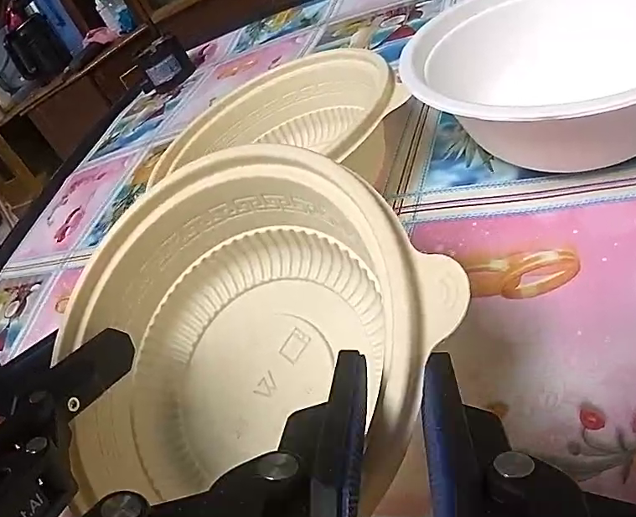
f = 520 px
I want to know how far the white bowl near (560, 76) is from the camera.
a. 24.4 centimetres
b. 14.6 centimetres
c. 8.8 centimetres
a. 24.4 centimetres
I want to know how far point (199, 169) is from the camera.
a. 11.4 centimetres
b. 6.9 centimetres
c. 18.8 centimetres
c. 18.8 centimetres
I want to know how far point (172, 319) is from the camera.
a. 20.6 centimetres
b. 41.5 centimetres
a. 20.6 centimetres
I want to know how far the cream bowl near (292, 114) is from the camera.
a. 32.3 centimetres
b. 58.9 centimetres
a. 32.3 centimetres
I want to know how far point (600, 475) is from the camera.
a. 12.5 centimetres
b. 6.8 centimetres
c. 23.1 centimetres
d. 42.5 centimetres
a. 12.5 centimetres
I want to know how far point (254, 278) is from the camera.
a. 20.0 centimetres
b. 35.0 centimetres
a. 20.0 centimetres
